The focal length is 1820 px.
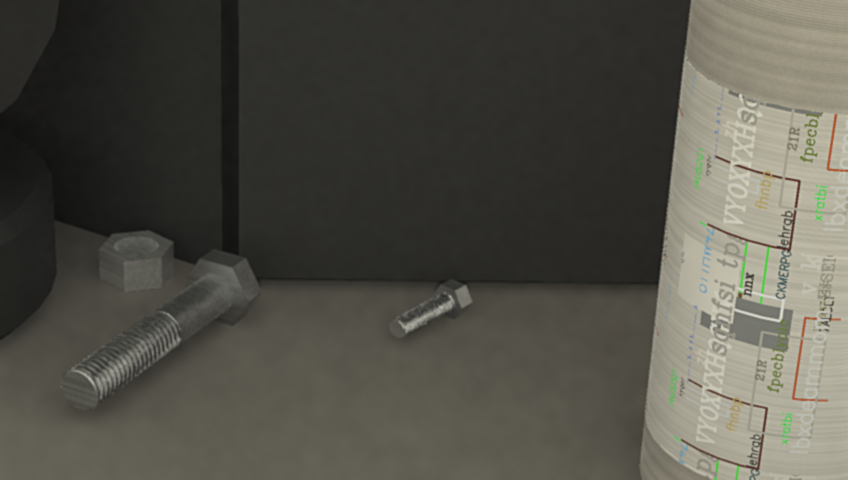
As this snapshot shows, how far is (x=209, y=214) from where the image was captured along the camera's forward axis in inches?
21.31

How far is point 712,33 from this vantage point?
0.39 meters

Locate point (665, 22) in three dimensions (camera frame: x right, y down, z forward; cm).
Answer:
(6.8, -6.1, 51.2)

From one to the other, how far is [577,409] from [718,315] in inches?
3.21

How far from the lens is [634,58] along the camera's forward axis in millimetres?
516

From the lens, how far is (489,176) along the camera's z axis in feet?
1.74

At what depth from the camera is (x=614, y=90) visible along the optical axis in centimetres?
52.0

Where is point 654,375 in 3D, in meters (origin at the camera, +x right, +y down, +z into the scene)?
(0.056, 0.033, 0.441)

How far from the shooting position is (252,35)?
1.661ft

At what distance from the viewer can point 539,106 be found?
52.1 centimetres

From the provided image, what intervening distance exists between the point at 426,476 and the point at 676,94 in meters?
0.14

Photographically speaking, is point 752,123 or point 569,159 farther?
point 569,159

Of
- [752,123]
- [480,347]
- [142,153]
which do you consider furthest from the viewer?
[142,153]

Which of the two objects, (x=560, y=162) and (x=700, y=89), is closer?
(x=700, y=89)

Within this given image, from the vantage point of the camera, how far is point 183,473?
0.45m

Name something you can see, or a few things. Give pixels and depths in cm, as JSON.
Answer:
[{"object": "nut", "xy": [136, 261], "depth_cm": 53.0}]

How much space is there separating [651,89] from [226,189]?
0.13 m

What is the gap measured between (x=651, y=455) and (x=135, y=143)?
19.2 centimetres
